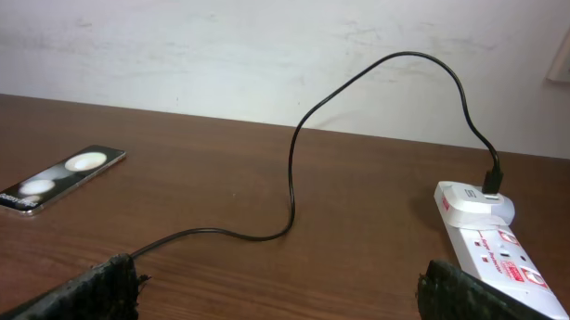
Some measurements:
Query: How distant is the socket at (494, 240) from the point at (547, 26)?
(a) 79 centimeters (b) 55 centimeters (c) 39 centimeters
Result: (c)
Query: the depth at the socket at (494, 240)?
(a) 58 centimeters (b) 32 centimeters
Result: (b)
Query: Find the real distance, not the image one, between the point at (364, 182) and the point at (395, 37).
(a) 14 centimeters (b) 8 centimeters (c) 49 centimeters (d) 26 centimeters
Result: (d)
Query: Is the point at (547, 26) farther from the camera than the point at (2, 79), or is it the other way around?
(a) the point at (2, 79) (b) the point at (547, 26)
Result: (a)
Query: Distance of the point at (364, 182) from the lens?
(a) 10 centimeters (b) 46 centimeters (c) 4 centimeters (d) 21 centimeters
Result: (b)
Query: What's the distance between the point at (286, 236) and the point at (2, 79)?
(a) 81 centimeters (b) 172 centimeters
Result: (a)
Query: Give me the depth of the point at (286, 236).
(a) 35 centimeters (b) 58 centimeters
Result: (a)
